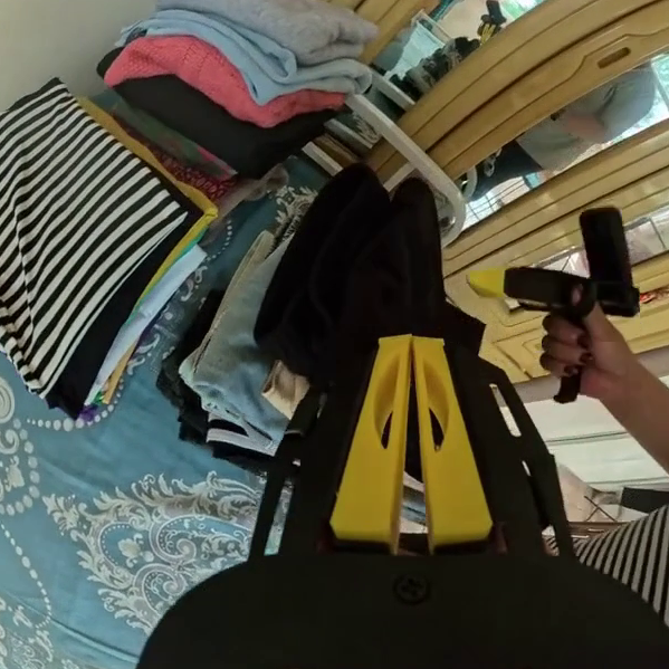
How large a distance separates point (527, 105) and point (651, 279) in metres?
0.650

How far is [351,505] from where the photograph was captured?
66 mm

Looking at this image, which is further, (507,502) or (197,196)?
(197,196)

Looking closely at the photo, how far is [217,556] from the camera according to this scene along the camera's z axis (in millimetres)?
447

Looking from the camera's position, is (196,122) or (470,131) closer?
(196,122)

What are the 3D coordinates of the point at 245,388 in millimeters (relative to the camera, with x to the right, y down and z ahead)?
(-68, 39, 235)

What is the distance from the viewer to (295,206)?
713mm

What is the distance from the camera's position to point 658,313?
68.8cm

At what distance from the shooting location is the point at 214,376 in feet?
0.765

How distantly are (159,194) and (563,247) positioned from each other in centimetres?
94.8

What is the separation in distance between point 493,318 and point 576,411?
77.5 centimetres

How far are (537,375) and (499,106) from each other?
1227 millimetres

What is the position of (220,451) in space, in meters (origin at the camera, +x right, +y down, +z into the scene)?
(-0.146, 0.139, 0.366)

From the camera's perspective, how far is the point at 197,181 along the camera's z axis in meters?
0.493

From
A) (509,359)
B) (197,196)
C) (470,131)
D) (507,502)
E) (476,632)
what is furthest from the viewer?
(509,359)

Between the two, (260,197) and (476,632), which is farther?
(260,197)

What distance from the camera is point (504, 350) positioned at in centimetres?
123.7

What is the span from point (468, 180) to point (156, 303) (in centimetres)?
82.8

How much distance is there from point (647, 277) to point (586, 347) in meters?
0.813

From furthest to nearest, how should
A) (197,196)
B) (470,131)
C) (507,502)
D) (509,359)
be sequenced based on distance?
(509,359)
(470,131)
(197,196)
(507,502)

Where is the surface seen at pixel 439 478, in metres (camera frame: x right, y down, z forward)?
(0.024, 0.035, 0.068)

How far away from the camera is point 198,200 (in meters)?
0.394

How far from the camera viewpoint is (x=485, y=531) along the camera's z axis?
5.4 cm
